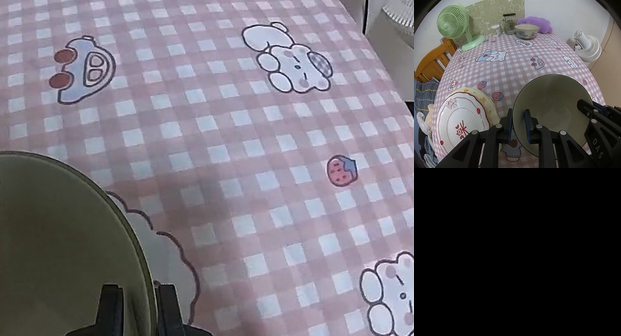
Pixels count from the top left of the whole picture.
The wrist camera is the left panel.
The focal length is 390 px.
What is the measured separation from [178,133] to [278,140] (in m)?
0.066

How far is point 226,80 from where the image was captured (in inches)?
10.88

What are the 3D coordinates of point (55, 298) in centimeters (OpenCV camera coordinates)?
(-6.2, 5.4, 14.7)

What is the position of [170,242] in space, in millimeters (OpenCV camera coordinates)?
(-20, 40, 210)

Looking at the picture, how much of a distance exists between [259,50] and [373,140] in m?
0.110

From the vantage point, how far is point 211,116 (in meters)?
0.258

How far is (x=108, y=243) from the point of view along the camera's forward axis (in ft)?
0.423

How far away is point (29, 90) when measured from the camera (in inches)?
9.87

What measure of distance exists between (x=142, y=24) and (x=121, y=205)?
6.31 inches

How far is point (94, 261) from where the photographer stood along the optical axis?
135mm

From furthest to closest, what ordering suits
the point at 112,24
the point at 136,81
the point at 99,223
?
the point at 112,24, the point at 136,81, the point at 99,223

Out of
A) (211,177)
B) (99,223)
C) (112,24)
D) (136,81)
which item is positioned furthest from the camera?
(112,24)

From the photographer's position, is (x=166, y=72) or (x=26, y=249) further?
(x=166, y=72)

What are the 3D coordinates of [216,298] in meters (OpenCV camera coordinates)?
(0.006, 0.068, 0.198)

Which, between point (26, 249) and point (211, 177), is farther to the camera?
point (211, 177)

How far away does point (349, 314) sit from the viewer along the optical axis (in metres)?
0.203

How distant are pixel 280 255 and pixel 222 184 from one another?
54mm

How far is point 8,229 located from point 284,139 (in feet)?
0.587

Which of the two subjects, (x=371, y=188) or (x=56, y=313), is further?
(x=371, y=188)

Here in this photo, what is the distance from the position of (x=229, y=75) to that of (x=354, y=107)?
98 mm

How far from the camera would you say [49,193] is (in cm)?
13.9

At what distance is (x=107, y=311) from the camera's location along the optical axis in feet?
0.318

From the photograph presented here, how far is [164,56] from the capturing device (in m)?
0.281
